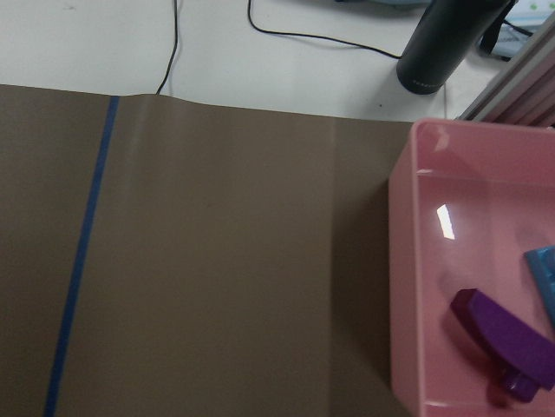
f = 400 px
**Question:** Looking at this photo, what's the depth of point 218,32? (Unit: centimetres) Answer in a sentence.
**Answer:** Point 218,32 sits about 59.6 centimetres away.

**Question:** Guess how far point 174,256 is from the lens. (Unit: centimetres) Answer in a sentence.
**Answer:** It's about 39.8 centimetres away.

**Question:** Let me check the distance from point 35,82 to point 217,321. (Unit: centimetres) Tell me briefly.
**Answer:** About 44.7 centimetres, straight-line.

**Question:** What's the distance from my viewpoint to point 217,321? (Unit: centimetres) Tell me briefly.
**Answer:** 38.2 centimetres.

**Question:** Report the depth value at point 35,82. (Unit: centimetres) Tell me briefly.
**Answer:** Looks like 56.9 centimetres.

